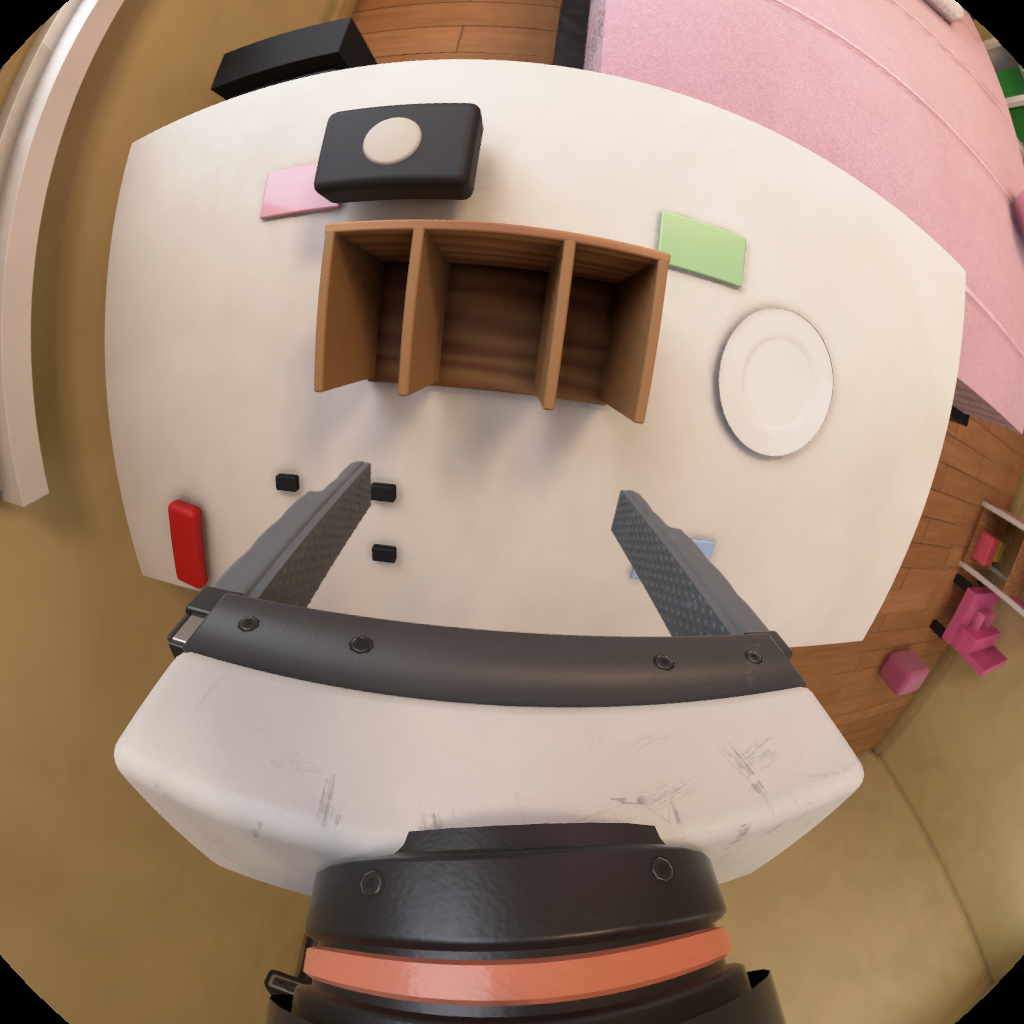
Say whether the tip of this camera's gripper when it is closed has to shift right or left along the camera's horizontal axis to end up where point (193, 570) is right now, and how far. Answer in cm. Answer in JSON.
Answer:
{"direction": "left", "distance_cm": 43.6}

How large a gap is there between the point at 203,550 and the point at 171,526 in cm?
5.8

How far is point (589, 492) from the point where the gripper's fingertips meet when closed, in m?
0.241

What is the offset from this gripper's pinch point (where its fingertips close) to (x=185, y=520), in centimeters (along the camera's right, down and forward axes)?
(-41.8, 1.9, 20.6)

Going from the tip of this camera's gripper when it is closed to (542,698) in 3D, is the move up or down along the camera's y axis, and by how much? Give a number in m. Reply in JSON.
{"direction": "down", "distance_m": 0.039}

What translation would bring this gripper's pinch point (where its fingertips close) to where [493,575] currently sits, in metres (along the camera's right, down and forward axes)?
(-0.013, 0.082, 0.263)

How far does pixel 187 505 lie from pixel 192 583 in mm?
119

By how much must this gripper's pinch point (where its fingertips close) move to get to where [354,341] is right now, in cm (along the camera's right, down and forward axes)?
(-12.3, -13.4, 9.5)

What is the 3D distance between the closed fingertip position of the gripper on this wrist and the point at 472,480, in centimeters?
22.2

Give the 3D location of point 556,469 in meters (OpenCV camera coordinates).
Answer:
(0.046, -0.044, 0.421)

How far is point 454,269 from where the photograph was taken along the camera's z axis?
334 mm

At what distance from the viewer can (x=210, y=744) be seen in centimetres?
4.0

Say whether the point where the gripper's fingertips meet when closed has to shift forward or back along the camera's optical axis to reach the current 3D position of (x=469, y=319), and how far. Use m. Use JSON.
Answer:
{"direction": "forward", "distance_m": 0.146}

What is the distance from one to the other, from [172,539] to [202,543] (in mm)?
49

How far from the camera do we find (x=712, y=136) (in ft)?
0.877

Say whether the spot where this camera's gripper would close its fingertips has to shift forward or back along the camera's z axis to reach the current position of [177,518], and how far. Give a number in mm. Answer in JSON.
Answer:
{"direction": "forward", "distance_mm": 205}

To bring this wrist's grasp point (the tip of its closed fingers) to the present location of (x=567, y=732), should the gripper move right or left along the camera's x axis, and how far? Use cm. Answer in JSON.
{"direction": "right", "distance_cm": 1.7}

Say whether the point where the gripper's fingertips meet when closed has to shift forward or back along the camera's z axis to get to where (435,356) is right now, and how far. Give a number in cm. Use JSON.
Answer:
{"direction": "forward", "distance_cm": 13.2}

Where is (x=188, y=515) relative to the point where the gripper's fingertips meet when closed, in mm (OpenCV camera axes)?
(-410, 12, 205)

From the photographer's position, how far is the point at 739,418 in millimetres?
388
